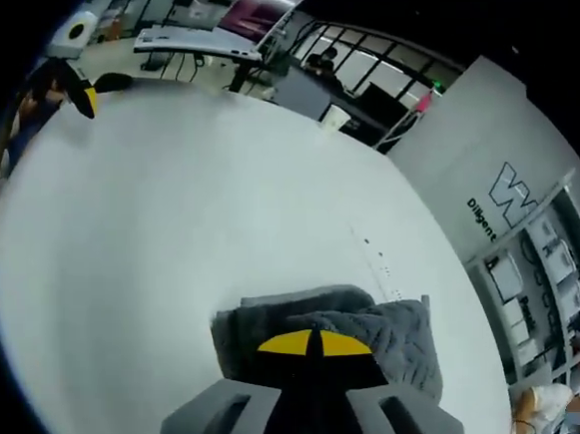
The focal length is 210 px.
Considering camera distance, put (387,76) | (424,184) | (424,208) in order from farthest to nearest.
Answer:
1. (387,76)
2. (424,184)
3. (424,208)

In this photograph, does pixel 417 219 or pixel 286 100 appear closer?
pixel 417 219

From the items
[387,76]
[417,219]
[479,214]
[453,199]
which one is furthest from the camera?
[387,76]

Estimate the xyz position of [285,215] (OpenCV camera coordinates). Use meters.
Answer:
(-0.007, -0.003, 0.280)

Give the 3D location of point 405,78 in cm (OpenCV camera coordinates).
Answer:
(198.6, -257.1, 277.3)

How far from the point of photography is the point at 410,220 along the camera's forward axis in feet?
1.749

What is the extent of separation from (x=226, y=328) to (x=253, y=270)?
7.2 cm

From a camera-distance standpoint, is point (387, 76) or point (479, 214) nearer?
point (479, 214)

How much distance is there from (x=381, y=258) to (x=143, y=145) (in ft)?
1.358

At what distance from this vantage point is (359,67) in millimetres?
3571

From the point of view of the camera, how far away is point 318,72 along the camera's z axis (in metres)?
2.313

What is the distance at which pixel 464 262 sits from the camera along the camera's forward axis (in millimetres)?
1710

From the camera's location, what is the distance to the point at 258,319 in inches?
5.36

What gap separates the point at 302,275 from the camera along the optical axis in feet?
0.749

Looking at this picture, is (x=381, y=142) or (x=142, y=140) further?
(x=381, y=142)

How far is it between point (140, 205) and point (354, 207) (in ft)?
1.171

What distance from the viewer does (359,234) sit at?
1.122ft

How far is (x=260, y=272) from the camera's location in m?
0.204

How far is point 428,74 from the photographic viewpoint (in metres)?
2.388

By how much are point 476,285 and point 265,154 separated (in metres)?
2.417

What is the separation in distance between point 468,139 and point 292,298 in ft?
8.651

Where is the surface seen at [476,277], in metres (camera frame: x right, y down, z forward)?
(1.915, 0.588, 1.473)

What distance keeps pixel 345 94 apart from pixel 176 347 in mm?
2890
